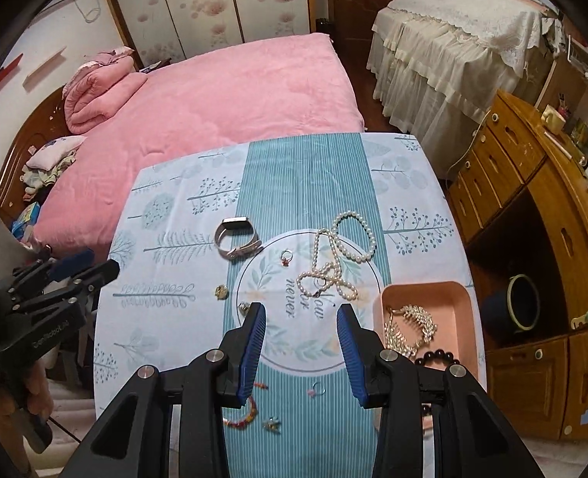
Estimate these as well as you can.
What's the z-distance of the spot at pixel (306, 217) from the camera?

around 14.4 inches

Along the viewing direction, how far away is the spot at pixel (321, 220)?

around 14.1 inches

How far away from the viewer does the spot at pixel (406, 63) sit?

around 39.8 inches

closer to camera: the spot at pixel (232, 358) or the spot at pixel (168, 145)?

the spot at pixel (232, 358)

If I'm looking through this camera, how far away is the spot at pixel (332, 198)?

around 14.9 inches

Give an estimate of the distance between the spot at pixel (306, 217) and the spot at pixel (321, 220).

around 1.0 inches

